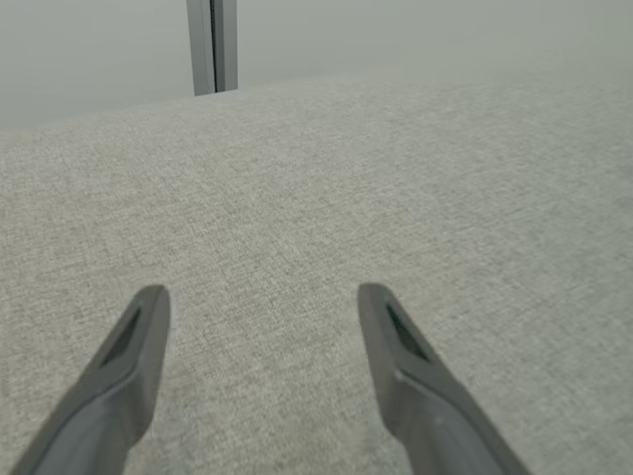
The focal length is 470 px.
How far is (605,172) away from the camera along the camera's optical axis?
9.34 inches

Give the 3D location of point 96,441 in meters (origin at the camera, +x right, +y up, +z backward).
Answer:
(-0.033, -0.030, -0.066)

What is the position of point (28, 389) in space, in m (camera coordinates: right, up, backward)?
(-0.076, -0.040, -0.115)

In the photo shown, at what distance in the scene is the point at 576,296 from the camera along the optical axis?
0.533ft

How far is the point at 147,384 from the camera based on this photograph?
81 millimetres

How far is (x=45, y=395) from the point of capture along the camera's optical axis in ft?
0.377

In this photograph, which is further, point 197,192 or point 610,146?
point 610,146

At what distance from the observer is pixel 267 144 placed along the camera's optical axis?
0.794 ft

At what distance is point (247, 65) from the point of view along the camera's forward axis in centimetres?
64.5

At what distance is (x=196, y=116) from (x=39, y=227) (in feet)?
0.425

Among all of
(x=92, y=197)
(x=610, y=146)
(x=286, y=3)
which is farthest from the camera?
(x=286, y=3)

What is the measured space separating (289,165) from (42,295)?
0.120 m

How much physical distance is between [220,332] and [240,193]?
0.256ft

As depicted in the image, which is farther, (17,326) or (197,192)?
(197,192)

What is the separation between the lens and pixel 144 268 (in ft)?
0.513

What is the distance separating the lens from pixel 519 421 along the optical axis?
123 mm

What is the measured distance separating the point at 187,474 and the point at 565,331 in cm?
11.8

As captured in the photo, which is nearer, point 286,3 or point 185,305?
point 185,305

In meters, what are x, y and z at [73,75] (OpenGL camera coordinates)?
(-0.273, 0.182, -0.516)

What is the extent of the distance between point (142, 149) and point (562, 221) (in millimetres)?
194

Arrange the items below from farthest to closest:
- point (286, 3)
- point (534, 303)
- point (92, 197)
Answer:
point (286, 3)
point (92, 197)
point (534, 303)

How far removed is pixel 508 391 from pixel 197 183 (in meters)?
0.144

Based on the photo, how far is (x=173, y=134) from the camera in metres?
0.251
